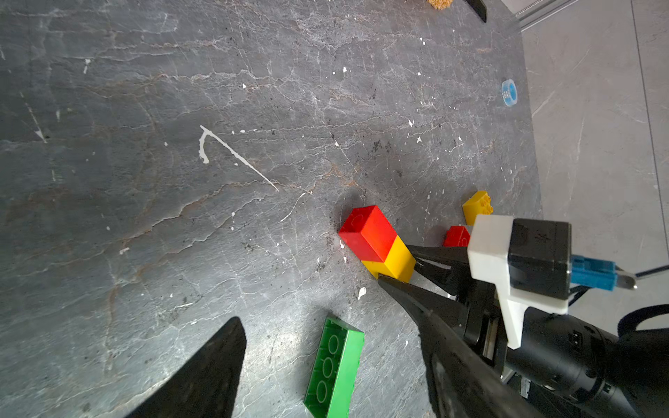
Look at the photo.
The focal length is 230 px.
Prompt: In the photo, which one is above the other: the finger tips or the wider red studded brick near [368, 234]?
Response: the wider red studded brick near [368, 234]

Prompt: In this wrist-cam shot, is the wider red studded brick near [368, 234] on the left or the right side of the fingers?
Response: right

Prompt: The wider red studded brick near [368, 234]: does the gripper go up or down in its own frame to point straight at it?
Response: down

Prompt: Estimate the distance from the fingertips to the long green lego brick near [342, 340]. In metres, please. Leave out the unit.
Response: 0.104

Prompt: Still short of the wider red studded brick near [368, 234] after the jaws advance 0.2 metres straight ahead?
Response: no

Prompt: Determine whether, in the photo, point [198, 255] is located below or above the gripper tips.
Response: above

